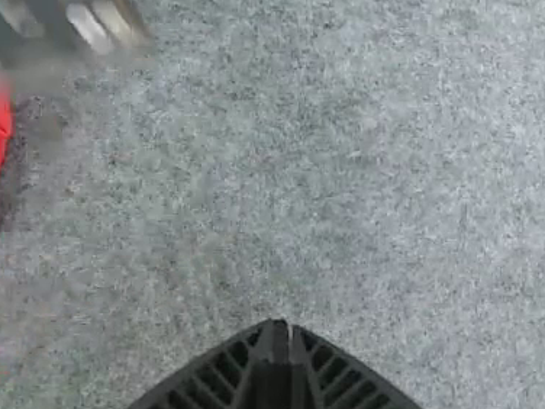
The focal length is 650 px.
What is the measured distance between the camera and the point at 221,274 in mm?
264

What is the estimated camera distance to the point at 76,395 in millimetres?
242

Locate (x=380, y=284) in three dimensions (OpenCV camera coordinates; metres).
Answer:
(0.047, 0.035, 0.281)

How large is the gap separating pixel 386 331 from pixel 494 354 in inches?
2.19

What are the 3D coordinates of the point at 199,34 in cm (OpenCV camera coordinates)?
(-3.0, -7.0, 27.7)

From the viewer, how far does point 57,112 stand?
259mm

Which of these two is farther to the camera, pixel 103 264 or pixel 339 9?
pixel 339 9

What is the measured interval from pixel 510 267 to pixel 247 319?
128 millimetres

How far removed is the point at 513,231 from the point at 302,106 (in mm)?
116

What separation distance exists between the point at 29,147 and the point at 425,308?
0.571 ft

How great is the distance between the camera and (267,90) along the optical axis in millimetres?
281

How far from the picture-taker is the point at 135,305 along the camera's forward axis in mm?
254

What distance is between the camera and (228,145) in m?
0.273

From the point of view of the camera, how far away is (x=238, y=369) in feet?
0.391

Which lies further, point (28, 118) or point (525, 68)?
point (525, 68)

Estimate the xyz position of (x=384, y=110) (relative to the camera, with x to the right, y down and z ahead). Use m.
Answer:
(0.051, -0.042, 0.293)

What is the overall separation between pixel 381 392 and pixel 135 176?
0.579 feet

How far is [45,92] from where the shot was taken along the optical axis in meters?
0.259

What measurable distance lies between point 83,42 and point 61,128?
0.536 ft

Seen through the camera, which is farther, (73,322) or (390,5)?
(390,5)

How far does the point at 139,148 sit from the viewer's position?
26.4 cm
